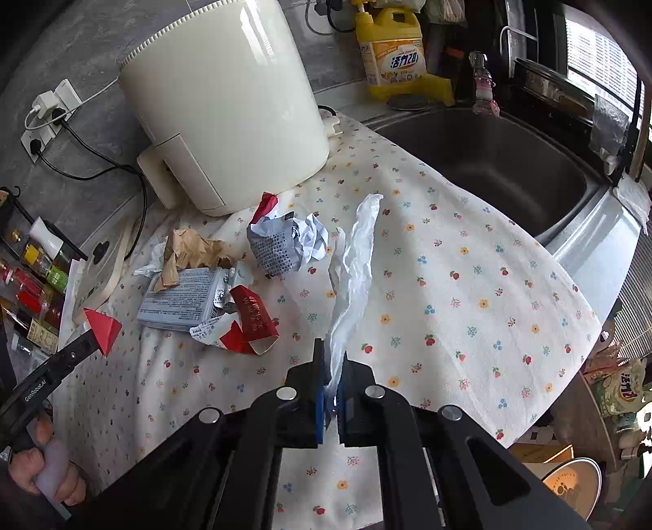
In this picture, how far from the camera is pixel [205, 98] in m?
Around 0.172 meters.
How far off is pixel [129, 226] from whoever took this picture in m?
Around 0.379 meters.
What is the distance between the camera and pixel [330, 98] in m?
Around 0.422 meters.
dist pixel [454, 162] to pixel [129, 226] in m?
Around 0.685 meters.
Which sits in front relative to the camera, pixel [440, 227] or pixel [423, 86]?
Pixel [440, 227].
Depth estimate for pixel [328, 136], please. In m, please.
Around 0.325 meters.
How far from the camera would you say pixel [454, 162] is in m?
Around 0.441 meters.
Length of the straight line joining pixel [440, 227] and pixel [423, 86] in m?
Around 0.412 meters.
